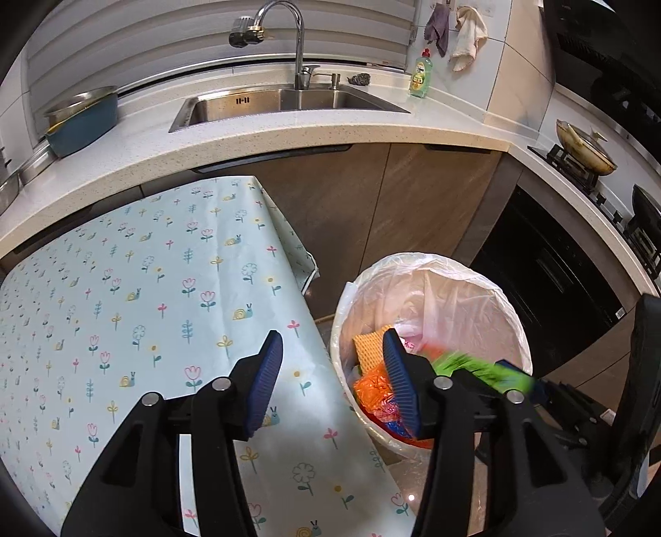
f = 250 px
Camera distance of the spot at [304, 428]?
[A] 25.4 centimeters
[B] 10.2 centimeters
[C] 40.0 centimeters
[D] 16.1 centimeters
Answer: [D] 16.1 centimeters
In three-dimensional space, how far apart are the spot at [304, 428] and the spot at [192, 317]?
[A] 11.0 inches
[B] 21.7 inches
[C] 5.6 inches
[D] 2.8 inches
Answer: [C] 5.6 inches
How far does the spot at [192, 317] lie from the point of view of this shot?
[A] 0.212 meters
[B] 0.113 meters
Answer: [A] 0.212 meters
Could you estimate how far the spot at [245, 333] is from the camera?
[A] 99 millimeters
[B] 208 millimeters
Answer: [B] 208 millimeters
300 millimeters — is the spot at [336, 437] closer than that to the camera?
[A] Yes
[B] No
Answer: [A] Yes
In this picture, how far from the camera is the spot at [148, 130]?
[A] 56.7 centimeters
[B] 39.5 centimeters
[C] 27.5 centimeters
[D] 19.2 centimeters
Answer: [B] 39.5 centimeters
